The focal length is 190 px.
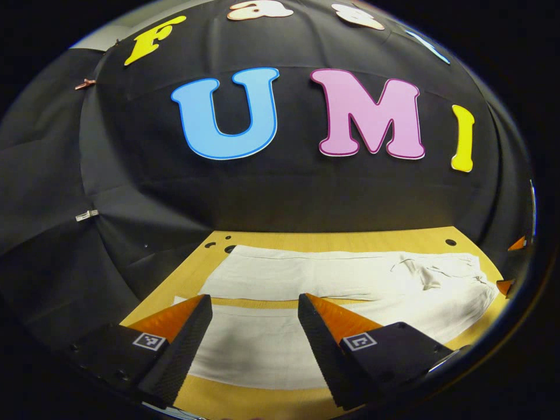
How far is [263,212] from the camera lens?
64.2 cm

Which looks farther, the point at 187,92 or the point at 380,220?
the point at 380,220

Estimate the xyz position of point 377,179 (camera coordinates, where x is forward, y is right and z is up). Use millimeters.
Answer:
(523, 309, 108)

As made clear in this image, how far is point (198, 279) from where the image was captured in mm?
452

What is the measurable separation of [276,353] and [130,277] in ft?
2.404

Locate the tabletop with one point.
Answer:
(233, 402)

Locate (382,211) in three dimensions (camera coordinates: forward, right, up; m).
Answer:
(0.590, 0.366, -0.004)

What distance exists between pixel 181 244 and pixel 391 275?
0.794 m

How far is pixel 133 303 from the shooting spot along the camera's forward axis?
54.3 cm

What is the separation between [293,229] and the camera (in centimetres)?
68.4

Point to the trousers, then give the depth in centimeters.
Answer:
(326, 280), 43.6 centimeters

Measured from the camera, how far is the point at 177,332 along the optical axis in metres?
0.075

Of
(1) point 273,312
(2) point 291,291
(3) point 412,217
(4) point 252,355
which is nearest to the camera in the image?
(4) point 252,355

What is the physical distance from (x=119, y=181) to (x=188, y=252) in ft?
1.526

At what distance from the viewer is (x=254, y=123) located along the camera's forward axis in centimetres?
45.9

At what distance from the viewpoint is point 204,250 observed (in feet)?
2.001

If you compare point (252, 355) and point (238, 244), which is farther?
point (238, 244)

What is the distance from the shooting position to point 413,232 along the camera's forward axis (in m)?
0.631

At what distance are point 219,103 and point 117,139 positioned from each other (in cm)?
46.0
